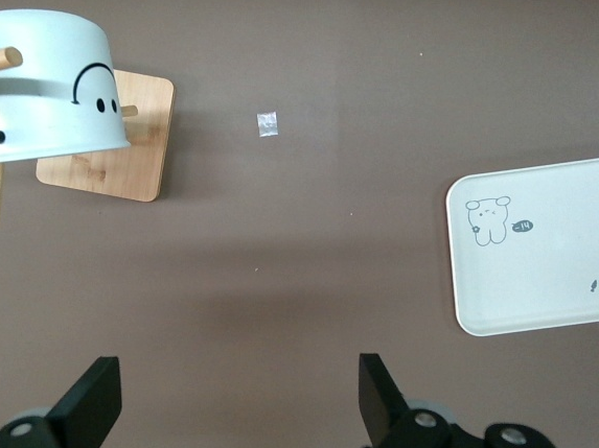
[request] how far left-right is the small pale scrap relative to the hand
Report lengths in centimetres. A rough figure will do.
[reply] 1 right
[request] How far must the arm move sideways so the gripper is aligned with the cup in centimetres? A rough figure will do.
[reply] 12 left
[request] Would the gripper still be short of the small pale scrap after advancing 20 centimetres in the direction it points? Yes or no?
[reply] Yes.
